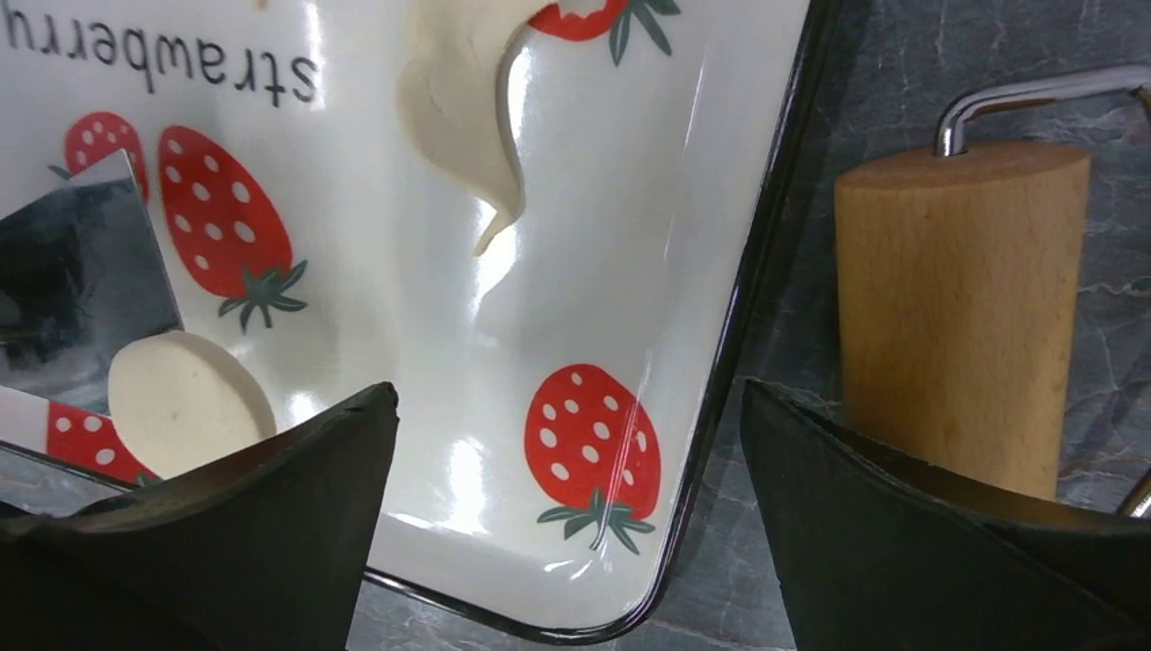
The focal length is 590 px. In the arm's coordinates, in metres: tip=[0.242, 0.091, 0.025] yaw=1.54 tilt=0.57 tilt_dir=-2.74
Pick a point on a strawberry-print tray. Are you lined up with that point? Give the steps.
Strawberry-print tray: at (553, 345)
Going straight down, the gripper lands at: (585, 365)
Gap right in the picture ≈ -0.010 m
Gap up in the picture ≈ 0.005 m
Picture right, in the arm's axes = (cos(yaw), sin(yaw)) = (cos(1.54), sin(1.54)) = (0.031, 1.000)
Picture up, in the arm's axes = (-sin(yaw), cos(yaw)) = (-1.000, 0.031)
Move = gap right × picture right + gap up × picture up = -0.010 × (0.031, 1.000) + 0.005 × (-1.000, 0.031) = (-0.005, -0.010) m
Goal = tip + move = (0.242, 0.091) + (-0.005, -0.010) = (0.237, 0.081) m
Length of the move = √((-0.005)² + (-0.010)²) = 0.011 m
Lined up (within 0.02 m)? 0.011 < 0.02, so yes
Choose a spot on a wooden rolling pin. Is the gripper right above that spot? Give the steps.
Wooden rolling pin: at (961, 220)
Going straight down, the gripper lands at: (585, 365)
Gap right in the picture ≈ 0.073 m
Gap up in the picture ≈ 0.051 m
Picture right, in the arm's axes = (cos(yaw), sin(yaw)) = (cos(1.54), sin(1.54)) = (0.031, 1.000)
Picture up, in the arm's axes = (-sin(yaw), cos(yaw)) = (-1.000, 0.031)
Move = gap right × picture right + gap up × picture up = 0.073 × (0.031, 1.000) + 0.051 × (-1.000, 0.031) = (-0.049, 0.075) m
Goal = tip + move = (0.242, 0.091) + (-0.049, 0.075) = (0.193, 0.166) m
Length of the move = √((-0.049)² + 0.075²) = 0.090 m
Lined up (within 0.02 m)? 0.090 ≥ 0.02, so no
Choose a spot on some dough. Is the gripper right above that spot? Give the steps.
Dough: at (462, 30)
Going straight down, the gripper lands at: (585, 365)
Gap right in the picture ≈ -0.027 m
Gap up in the picture ≈ 0.085 m
Picture right, in the arm's axes = (cos(yaw), sin(yaw)) = (cos(1.54), sin(1.54)) = (0.031, 1.000)
Picture up, in the arm's axes = (-sin(yaw), cos(yaw)) = (-1.000, 0.031)
Move = gap right × picture right + gap up × picture up = -0.027 × (0.031, 1.000) + 0.085 × (-1.000, 0.031) = (-0.086, -0.024) m
Goal = tip + move = (0.242, 0.091) + (-0.086, -0.024) = (0.156, 0.067) m
Length of the move = √((-0.086)² + (-0.024)²) = 0.089 m
Lined up (within 0.02 m)? 0.089 ≥ 0.02, so no
